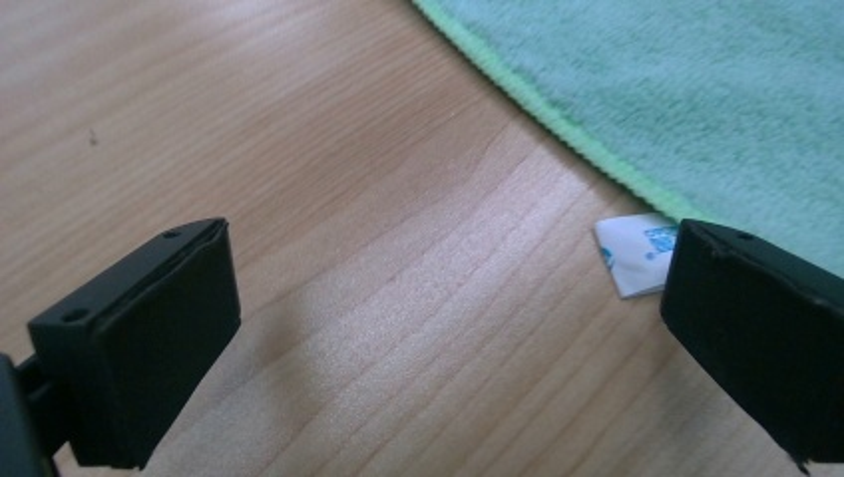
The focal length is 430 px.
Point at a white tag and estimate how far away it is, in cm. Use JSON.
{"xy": [637, 237], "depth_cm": 11.2}
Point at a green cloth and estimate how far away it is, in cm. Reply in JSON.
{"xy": [687, 90], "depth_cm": 13.1}
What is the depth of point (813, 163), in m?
0.12
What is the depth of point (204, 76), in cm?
14.2
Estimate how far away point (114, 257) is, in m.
0.12
